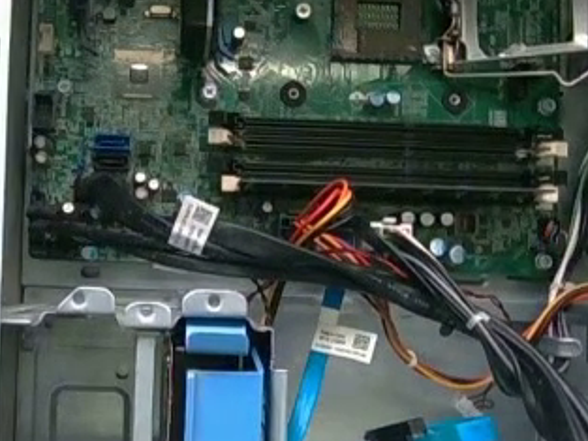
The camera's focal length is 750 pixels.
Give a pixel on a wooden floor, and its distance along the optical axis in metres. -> I don't see any wooden floor in this image.
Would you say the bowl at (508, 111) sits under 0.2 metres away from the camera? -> No bowl in view, so I can't say.
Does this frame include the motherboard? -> yes
